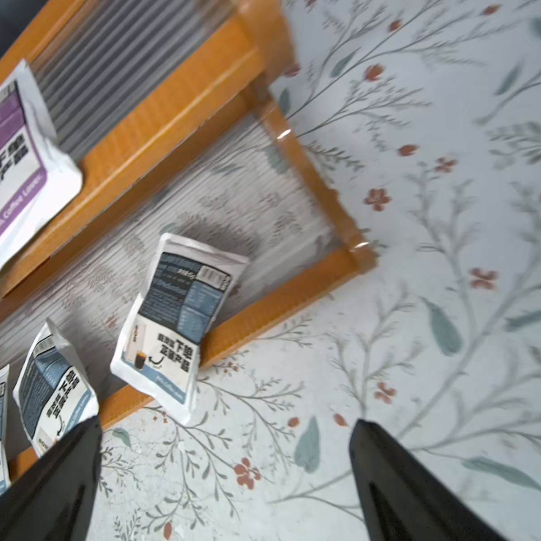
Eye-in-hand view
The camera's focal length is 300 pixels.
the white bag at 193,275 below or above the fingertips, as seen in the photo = above
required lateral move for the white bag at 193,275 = left
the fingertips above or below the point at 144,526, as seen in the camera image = above
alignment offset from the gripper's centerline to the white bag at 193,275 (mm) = left: 31, down: 27
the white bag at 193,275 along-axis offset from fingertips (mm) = 151
